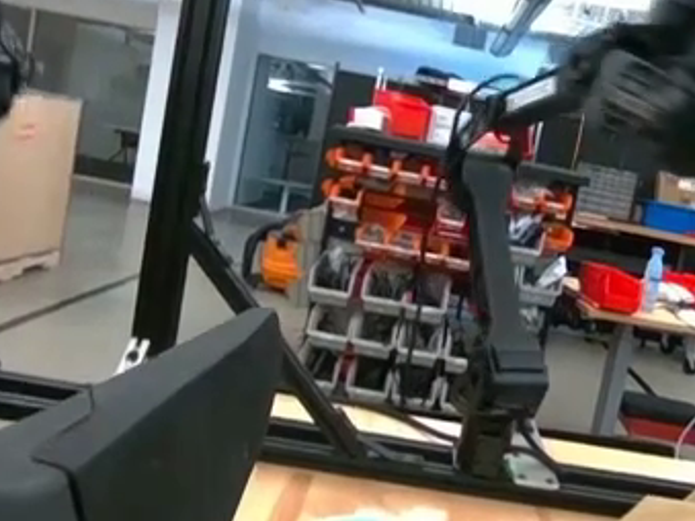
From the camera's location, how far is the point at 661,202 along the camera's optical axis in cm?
386.1

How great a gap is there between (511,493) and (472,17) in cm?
454.0

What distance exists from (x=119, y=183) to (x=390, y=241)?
136.66 inches

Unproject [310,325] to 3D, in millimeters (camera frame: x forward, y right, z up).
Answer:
(2328, -115, -217)

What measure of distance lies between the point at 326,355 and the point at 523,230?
0.796 meters

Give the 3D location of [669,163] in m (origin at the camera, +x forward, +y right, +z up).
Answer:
(0.426, 0.222, 0.067)

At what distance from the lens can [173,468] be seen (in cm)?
8.0

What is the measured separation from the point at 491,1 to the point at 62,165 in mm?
3003

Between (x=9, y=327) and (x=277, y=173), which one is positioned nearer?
(x=9, y=327)

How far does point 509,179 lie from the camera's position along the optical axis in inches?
30.97

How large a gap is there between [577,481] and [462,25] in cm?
453.9

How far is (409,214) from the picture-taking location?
90.23 inches

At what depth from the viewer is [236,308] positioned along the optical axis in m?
0.702

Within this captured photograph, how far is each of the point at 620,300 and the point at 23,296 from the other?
307.1cm

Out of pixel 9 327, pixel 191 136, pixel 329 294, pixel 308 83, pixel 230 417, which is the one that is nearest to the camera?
pixel 230 417

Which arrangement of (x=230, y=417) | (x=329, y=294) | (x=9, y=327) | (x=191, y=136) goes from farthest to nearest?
1. (x=9, y=327)
2. (x=329, y=294)
3. (x=191, y=136)
4. (x=230, y=417)

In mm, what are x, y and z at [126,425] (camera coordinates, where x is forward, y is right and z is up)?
(72, -22, -16)

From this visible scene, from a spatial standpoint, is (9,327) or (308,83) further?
(308,83)

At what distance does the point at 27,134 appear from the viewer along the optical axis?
381.4 centimetres

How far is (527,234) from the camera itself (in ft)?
7.040

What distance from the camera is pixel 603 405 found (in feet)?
8.138

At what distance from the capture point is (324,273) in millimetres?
2316

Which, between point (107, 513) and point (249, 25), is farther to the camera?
point (249, 25)
